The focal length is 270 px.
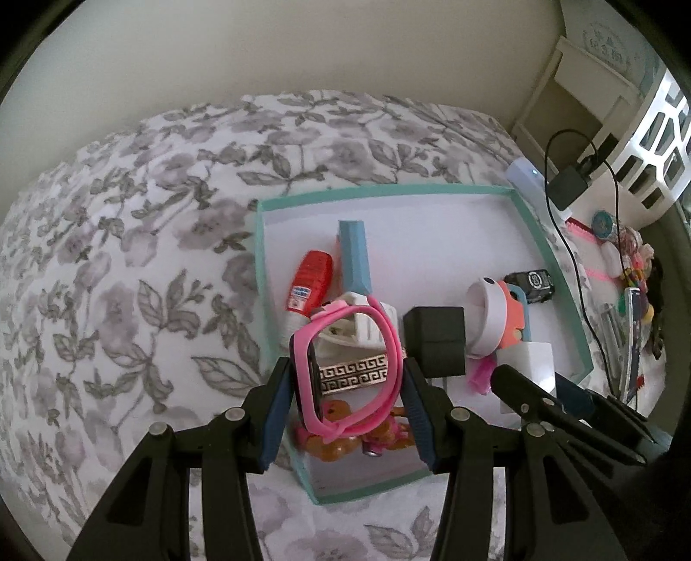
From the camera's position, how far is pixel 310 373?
0.106 meters

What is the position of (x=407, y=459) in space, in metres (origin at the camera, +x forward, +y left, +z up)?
(0.166, -0.047, -0.120)

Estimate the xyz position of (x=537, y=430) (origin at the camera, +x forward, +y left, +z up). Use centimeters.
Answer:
(6.3, -6.4, -4.4)

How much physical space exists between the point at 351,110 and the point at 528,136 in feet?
1.329

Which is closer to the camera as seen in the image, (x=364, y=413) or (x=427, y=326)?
(x=364, y=413)

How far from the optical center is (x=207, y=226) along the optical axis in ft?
0.734

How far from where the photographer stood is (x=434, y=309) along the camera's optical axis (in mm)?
178

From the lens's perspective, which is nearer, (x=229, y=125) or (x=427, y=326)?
(x=427, y=326)

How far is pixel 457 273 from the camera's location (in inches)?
8.98

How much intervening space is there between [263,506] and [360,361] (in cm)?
13.4

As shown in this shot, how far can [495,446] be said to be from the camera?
6.5 centimetres

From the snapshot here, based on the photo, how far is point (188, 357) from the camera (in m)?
0.179

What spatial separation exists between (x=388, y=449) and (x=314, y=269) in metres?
0.136

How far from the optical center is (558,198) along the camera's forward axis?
10.05 inches

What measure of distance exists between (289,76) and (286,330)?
0.443 metres

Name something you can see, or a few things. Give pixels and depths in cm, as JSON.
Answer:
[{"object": "patterned strip", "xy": [353, 376], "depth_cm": 17.1}, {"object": "teal-rimmed shallow box", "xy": [385, 190], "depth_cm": 22.7}, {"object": "floral bedspread", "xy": [129, 260], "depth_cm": 20.2}, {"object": "red bottle", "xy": [311, 280], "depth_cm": 18.9}, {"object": "pink wristwatch", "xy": [389, 345], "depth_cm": 11.7}]

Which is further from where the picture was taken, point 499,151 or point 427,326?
point 499,151

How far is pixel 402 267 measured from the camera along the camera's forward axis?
22.4 centimetres
